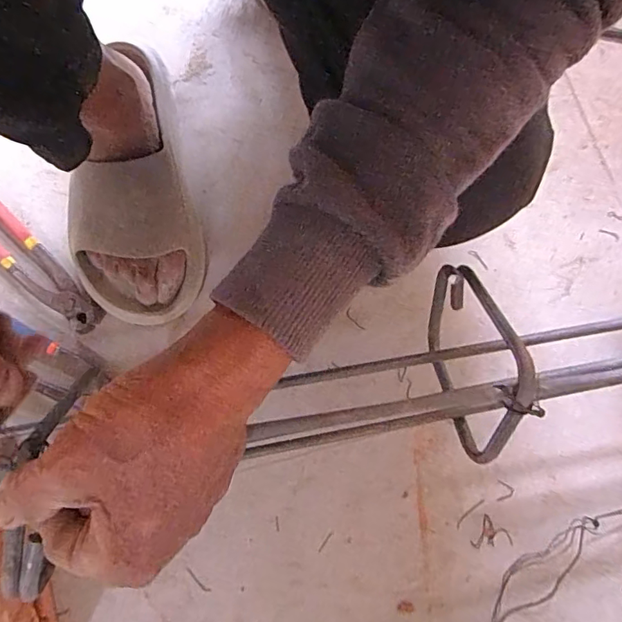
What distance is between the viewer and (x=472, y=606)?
16.83 inches

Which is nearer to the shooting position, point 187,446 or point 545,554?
point 187,446

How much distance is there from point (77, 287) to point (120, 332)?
0.190 ft

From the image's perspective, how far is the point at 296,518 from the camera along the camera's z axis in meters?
0.425

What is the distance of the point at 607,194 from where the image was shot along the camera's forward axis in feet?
1.628

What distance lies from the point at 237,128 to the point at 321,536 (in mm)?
383

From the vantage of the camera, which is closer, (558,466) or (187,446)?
(187,446)

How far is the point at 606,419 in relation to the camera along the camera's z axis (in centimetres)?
46.1

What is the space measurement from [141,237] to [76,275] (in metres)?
0.085

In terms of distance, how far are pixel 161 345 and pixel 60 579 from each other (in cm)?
20.7

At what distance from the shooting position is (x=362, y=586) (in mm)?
420

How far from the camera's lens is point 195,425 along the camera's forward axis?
178 mm

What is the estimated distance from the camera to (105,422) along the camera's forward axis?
6.90 inches

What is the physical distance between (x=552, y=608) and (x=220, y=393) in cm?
39.5

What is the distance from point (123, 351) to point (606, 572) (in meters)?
0.450

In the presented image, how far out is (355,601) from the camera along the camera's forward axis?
418 mm

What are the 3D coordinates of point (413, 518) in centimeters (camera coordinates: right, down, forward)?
(8.2, 17.3, 43.5)

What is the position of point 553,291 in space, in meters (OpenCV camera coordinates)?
(0.221, -0.020, 0.480)

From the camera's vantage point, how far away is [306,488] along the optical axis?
0.428 metres

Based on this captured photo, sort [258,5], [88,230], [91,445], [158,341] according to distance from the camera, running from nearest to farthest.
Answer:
1. [91,445]
2. [88,230]
3. [158,341]
4. [258,5]

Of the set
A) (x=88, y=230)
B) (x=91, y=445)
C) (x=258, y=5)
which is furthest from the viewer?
(x=258, y=5)

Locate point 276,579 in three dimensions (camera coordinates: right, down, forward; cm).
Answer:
(-3.2, 22.1, 41.7)
